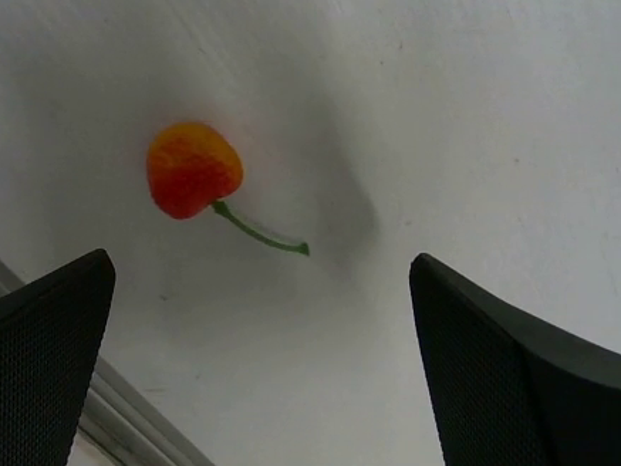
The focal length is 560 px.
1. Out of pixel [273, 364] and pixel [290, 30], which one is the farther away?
pixel [273, 364]
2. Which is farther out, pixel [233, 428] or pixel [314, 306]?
pixel [233, 428]
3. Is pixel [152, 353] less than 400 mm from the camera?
yes
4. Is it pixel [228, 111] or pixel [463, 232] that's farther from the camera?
pixel [463, 232]
